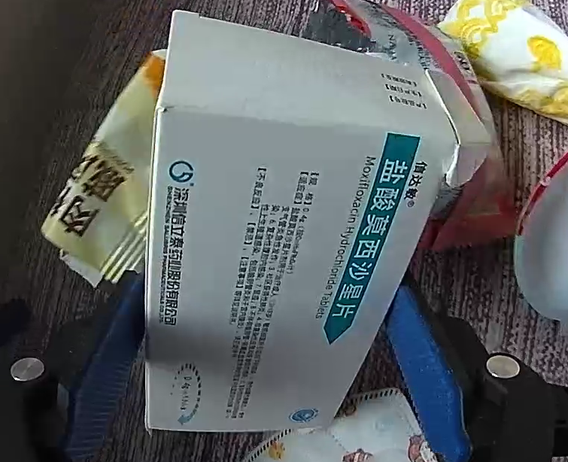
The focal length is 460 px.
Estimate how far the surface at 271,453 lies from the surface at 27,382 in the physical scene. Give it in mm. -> 132mm.
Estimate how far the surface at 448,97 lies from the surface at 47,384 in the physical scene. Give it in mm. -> 106mm.
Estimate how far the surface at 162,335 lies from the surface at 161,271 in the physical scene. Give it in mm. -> 21mm.
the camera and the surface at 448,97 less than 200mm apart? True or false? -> True.
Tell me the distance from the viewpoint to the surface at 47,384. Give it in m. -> 0.072m.
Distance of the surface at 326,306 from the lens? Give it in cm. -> 11.4cm.
